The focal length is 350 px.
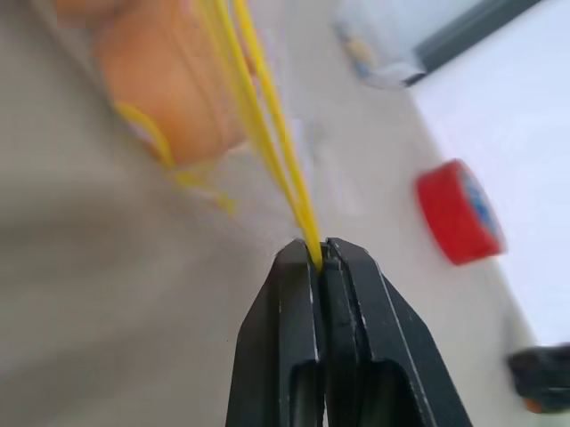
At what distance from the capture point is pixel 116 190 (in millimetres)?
115

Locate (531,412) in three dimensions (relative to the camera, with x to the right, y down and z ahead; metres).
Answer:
(0.258, 0.204, 0.355)

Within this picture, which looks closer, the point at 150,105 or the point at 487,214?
the point at 150,105

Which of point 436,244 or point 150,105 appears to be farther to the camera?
point 436,244

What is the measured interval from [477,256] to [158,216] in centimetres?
34.0

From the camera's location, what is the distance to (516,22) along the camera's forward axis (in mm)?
586

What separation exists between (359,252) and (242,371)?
0.04 metres

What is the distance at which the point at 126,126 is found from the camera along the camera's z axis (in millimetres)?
127

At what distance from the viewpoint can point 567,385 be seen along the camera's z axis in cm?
32.1

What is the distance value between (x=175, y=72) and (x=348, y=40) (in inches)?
14.19

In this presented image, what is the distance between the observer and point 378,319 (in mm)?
63

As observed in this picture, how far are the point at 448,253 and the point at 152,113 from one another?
1.094 feet

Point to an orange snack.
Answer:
(170,80)

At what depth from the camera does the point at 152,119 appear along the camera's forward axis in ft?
0.37

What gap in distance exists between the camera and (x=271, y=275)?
2.92 inches

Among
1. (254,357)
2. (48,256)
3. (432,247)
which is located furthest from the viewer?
(432,247)

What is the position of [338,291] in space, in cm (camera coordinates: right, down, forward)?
(1.2, 1.5, 6.9)

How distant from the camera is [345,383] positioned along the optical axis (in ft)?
0.20
